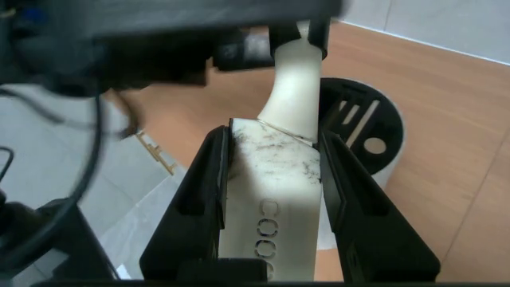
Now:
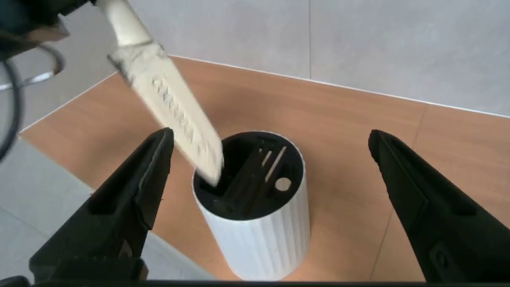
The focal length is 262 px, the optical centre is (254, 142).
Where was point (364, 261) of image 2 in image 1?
[432, 246]
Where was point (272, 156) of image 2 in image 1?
[360, 112]
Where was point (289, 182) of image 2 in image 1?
[384, 145]
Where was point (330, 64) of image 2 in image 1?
[413, 14]
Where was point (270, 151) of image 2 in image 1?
[357, 106]
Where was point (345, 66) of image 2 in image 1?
[433, 17]
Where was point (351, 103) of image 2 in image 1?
[430, 64]
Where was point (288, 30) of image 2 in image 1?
out of view
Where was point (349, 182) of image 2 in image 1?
[420, 155]
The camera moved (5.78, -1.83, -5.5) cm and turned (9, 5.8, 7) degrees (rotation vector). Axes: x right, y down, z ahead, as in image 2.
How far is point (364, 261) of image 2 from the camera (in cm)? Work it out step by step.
Match in image 1: (432, 246)
Lens distortion: small
With the camera's turn undone = (432, 246) rotated by (-9, -5.8, -7) degrees = (420, 266)
Parallax in x = 420 - 364 = 56 px
Pixels from centre = 420 - 254 = 166 px
Depth = (focal length * move right - pixels from centre * move ahead) / parallax = (262 * 5.78 - 166 * (-5.5)) / 56 = (1514.36 - (-913)) / 56 = 2427.36 / 56 = 43.3 cm
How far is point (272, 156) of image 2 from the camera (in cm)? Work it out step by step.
Match in image 1: (360, 112)
Lens distortion: small
With the camera's turn undone = (360, 112) rotated by (-9, -5.8, -7) degrees = (328, 143)
Parallax in x = 328 - 272 = 56 px
Pixels from centre = 328 - 254 = 74 px
Depth = (focal length * move right - pixels from centre * move ahead) / parallax = (262 * 5.78 - 74 * (-5.5)) / 56 = (1514.36 - (-407)) / 56 = 1921.36 / 56 = 34.3 cm
